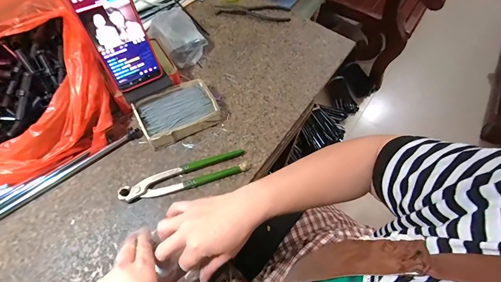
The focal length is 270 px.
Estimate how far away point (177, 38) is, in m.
0.524
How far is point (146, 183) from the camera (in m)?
0.416
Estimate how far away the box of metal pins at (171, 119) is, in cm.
47.1
